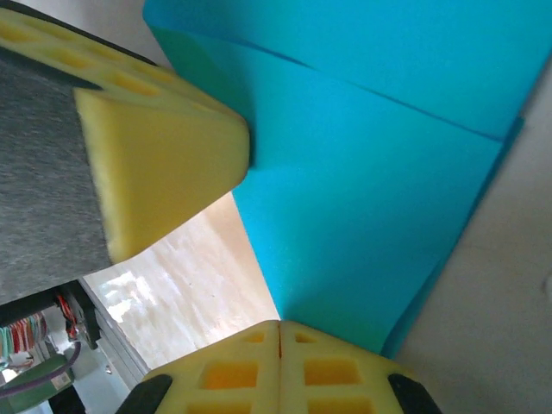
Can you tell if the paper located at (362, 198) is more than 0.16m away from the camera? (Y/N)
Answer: N.
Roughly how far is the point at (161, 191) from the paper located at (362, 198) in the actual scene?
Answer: ~0.041m.
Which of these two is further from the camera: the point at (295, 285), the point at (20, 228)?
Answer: The point at (295, 285).
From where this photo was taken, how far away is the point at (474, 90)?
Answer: ~0.049m.
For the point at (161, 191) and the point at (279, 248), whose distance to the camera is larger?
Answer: The point at (279, 248).
